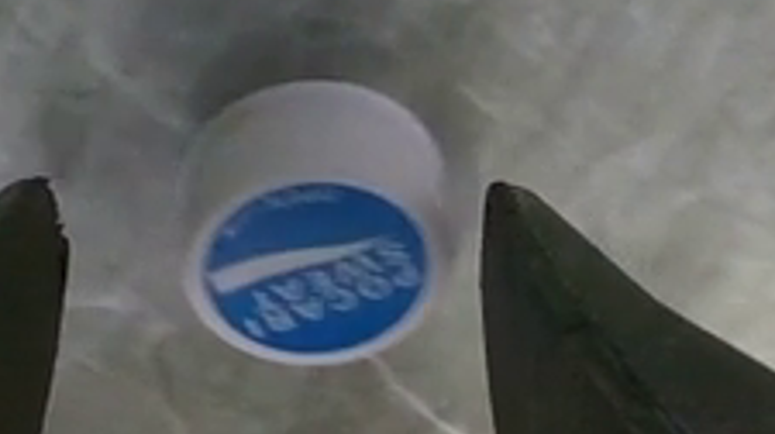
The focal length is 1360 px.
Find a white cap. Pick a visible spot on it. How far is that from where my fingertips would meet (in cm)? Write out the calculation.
Where the fingertips would meet: at (263, 216), depth ~ 14.9 cm
White cap: at (311, 194), depth ~ 13.6 cm
Forward = object depth - fingertip depth = 13.6 - 14.9 = -1.3 cm
Right of the fingertips ~ 0.5 cm
Down from the fingertips ~ -0.4 cm
Distance = sqrt(forward**2 + right**2 + down**2) = sqrt((-1.3)**2 + 0.5**2 + (-0.4)**2) = 1.4 cm
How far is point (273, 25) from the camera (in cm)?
14.7
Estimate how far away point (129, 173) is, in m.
0.16
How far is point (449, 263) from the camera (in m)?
0.17
